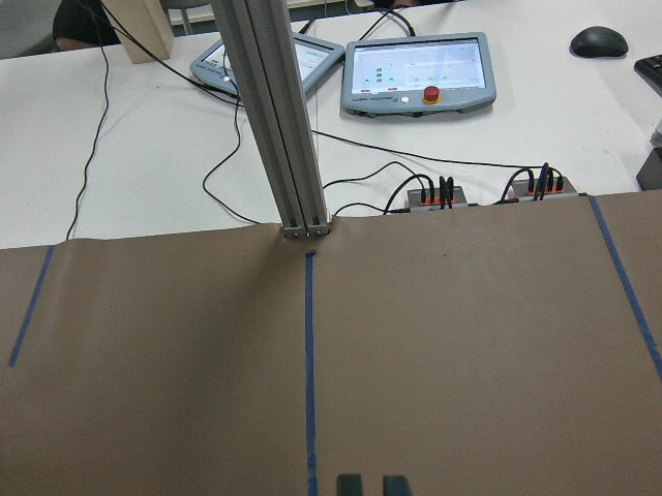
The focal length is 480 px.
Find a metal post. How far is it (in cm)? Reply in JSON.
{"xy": [253, 26], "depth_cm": 43.3}
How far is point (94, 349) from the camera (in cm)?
59.3
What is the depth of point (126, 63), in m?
1.12
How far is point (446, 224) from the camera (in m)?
0.66
